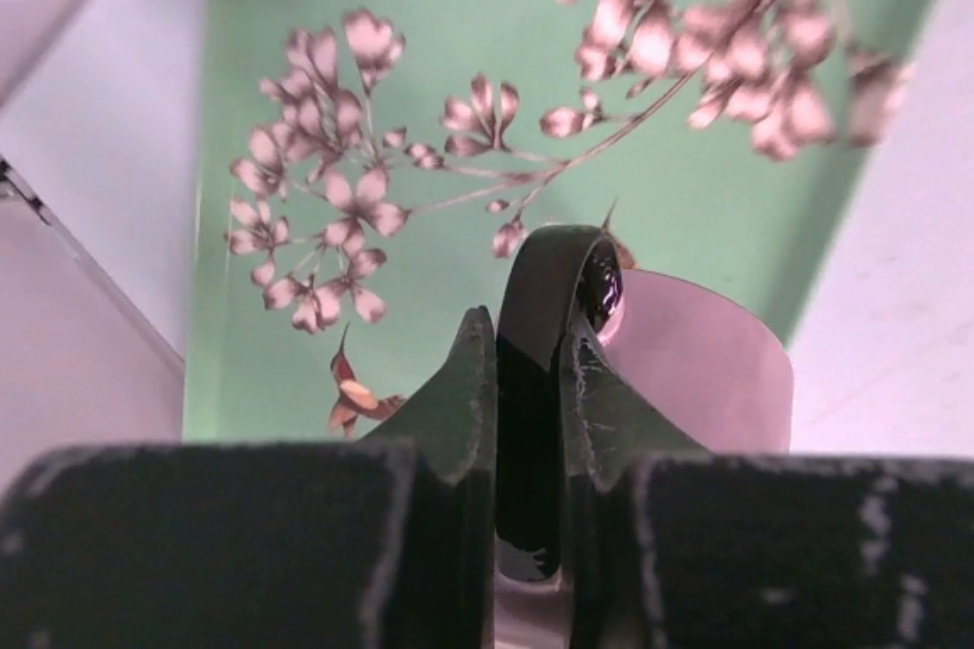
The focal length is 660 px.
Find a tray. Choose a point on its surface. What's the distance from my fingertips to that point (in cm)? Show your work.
Where the fingertips would meet: pixel (536, 326), depth ≈ 14.9 cm
Tray: pixel (649, 38), depth ≈ 28.8 cm
Forward = object depth − fingertip depth = 28.8 − 14.9 = 13.9 cm
Right of the fingertips ≈ 4.8 cm
Down from the fingertips ≈ -10.9 cm
Distance = √(forward² + right² + down²) = √(13.9² + 4.8² + (-10.9)²) = 18.3 cm
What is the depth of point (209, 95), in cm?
33.1
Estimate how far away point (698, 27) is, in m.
0.282
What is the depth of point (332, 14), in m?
0.315
